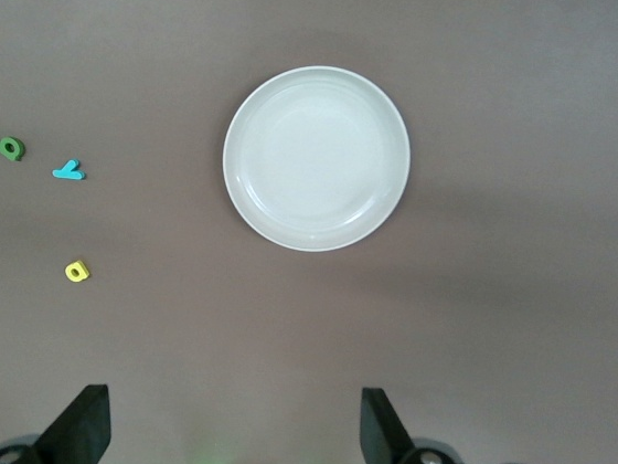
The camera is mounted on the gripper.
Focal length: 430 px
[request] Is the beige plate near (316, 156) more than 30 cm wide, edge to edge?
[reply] no
